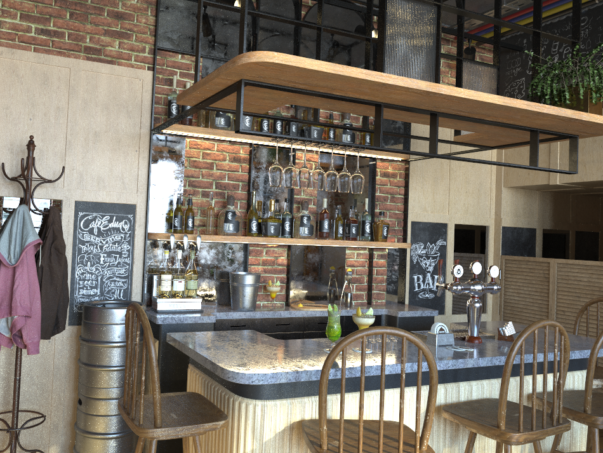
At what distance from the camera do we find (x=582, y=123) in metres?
3.07

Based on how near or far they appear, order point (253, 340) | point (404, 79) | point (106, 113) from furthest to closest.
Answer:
point (106, 113) → point (253, 340) → point (404, 79)

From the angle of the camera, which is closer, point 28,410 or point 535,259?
point 28,410

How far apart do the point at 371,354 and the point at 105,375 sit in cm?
153

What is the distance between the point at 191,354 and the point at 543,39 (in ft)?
13.2

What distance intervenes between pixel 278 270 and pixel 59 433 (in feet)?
5.84

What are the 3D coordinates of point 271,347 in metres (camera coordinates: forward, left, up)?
(2.57, 0.14, -0.55)

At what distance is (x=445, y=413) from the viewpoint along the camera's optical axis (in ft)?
8.29

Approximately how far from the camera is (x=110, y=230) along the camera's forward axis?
344 centimetres

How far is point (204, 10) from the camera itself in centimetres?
375

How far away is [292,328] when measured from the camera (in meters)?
3.84

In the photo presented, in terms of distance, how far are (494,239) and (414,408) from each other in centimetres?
289

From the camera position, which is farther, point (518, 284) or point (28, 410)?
point (518, 284)

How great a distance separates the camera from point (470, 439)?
2554mm

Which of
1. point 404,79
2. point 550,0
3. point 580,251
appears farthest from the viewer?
point 580,251

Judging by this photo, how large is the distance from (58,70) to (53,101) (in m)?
0.20

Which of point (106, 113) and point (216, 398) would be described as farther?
point (106, 113)

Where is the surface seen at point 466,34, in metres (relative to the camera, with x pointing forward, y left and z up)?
(4.65, -1.32, 1.55)

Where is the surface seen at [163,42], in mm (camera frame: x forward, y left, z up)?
(3604, 914, 1215)

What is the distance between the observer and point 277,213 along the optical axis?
4.05m

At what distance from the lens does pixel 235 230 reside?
12.2 feet

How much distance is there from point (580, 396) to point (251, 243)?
6.87 ft

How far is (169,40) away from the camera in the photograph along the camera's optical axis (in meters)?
3.63
